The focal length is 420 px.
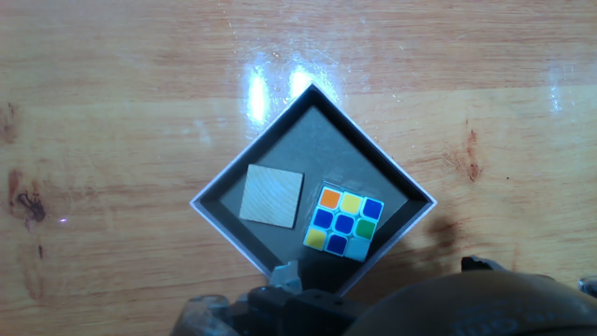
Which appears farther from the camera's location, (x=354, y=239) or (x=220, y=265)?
(x=220, y=265)

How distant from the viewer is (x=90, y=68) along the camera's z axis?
1.393 feet

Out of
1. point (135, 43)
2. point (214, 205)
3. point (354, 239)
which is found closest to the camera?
point (354, 239)

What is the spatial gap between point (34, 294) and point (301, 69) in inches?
13.95

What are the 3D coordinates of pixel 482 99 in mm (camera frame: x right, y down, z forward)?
(179, -72, 425)

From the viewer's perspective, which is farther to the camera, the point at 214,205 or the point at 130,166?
the point at 130,166

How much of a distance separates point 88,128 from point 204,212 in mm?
169

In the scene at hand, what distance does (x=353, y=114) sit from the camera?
42.6cm

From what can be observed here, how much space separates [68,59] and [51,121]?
0.213ft

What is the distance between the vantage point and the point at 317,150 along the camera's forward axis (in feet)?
1.389

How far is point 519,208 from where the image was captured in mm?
428

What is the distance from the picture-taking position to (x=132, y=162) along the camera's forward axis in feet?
1.401

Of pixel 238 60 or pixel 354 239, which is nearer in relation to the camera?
pixel 354 239

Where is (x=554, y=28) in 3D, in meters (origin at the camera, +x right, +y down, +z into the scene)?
(0.250, -0.142, 0.424)

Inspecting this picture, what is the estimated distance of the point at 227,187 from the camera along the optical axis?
0.414 metres

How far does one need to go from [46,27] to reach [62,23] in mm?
17

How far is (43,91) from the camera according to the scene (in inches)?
16.73

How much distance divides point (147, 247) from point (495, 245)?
35.2 centimetres

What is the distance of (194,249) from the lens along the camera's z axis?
0.430 m

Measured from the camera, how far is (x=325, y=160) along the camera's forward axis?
0.424 metres

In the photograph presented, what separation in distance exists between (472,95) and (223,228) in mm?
276

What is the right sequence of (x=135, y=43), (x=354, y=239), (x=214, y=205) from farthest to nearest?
(x=135, y=43)
(x=214, y=205)
(x=354, y=239)

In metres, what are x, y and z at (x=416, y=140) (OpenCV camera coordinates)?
(0.113, -0.031, 0.427)
